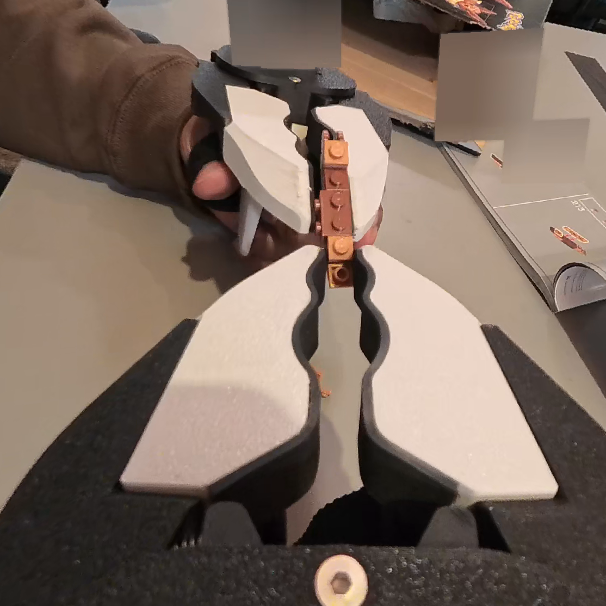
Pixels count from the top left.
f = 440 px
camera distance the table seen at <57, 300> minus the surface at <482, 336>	0.18 m
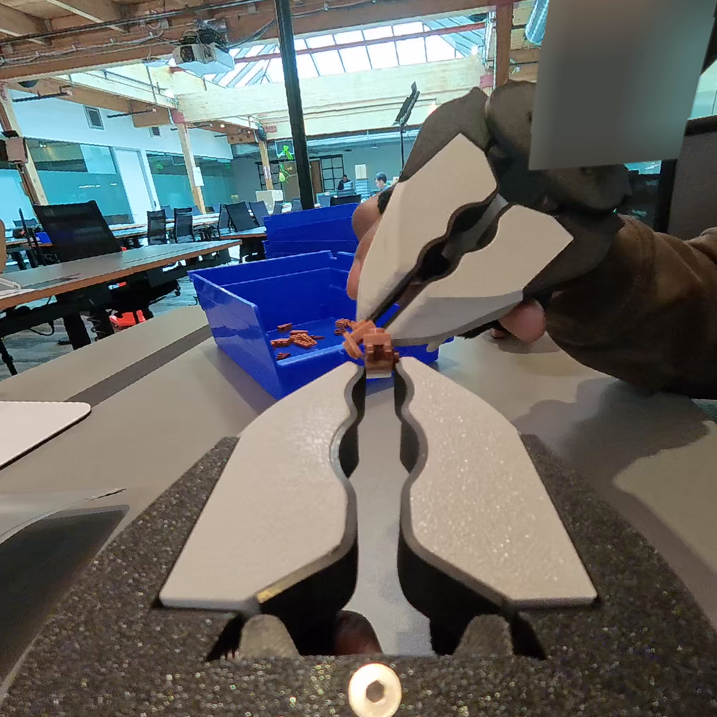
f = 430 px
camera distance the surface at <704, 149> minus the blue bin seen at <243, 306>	0.40 m
